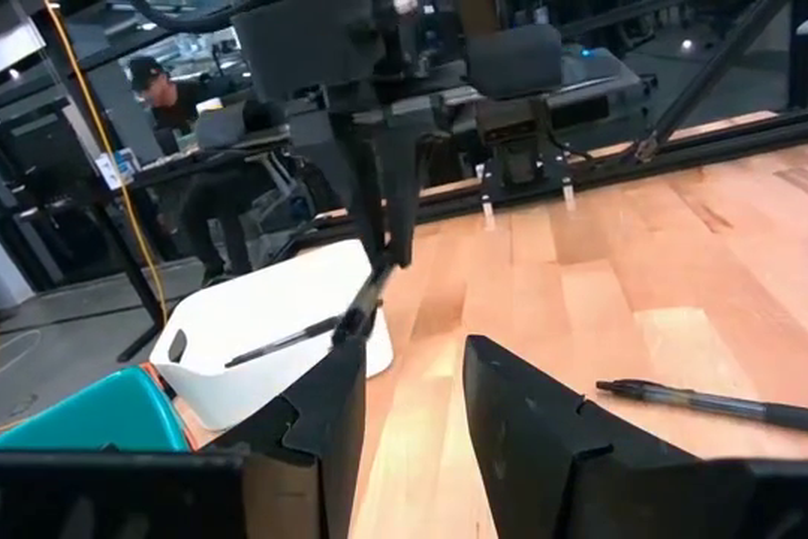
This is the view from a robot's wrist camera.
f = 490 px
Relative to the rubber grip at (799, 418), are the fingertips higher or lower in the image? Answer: Higher.
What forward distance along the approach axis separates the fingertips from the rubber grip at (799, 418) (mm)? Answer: 118 mm.
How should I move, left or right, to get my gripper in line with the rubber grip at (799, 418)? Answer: Right.
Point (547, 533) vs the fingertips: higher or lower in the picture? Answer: Lower.
